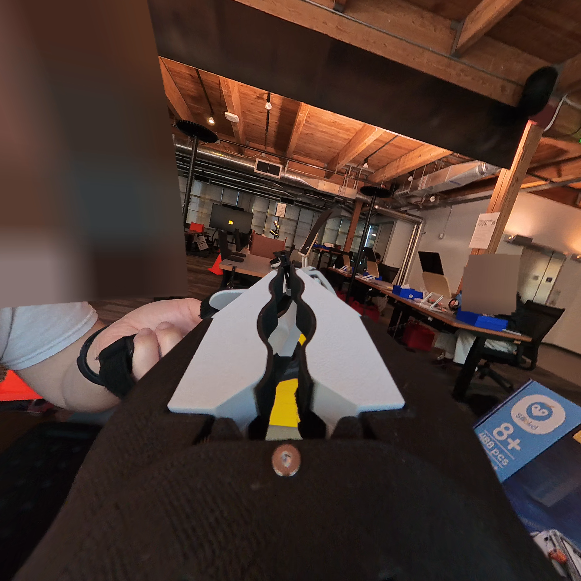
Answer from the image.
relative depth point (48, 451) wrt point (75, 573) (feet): 0.8
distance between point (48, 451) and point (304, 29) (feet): 10.9
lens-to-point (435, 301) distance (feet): 8.0
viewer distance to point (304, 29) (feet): 7.5
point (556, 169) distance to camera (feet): 13.7
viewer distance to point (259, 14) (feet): 7.3
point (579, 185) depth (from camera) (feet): 15.3
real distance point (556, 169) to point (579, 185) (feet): 3.6
